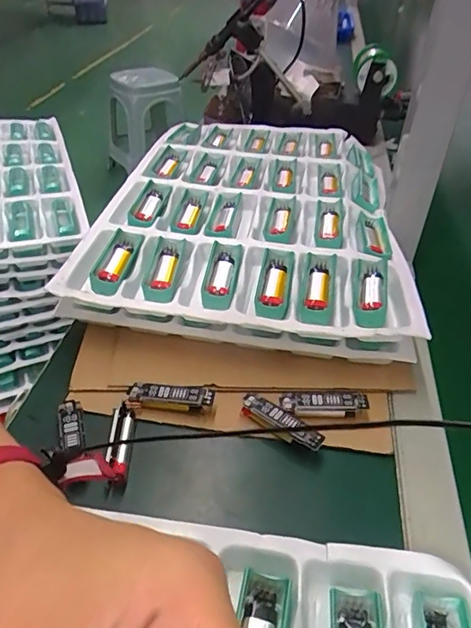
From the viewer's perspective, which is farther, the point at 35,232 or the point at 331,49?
the point at 331,49

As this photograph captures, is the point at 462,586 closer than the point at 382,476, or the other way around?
the point at 462,586

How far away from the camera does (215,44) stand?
0.74 meters

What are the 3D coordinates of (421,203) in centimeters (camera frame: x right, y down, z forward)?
(22.3, -13.3, 59.3)

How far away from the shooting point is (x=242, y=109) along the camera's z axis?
0.84 m

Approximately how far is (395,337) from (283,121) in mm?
533

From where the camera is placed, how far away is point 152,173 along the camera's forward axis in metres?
0.58

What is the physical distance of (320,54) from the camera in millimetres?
805

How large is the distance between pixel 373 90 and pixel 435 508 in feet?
2.23

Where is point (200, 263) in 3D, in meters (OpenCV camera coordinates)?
(-0.034, -0.050, 0.484)

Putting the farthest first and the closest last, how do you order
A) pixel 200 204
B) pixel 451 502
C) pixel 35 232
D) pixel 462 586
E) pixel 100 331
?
pixel 35 232 > pixel 200 204 > pixel 100 331 > pixel 451 502 > pixel 462 586

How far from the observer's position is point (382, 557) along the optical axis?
0.962ft

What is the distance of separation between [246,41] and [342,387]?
0.58m

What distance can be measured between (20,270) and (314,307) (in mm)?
438

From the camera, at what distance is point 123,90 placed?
2.05 meters

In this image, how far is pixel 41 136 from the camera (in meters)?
0.89

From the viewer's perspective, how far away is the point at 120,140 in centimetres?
221.5

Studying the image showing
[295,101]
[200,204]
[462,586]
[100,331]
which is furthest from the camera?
[295,101]

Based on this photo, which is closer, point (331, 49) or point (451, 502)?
point (451, 502)

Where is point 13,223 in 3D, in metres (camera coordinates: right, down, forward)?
(-0.309, -0.127, 0.691)

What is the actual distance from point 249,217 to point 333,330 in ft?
0.76

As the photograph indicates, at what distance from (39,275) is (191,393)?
1.292ft

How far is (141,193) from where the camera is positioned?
56.2 centimetres
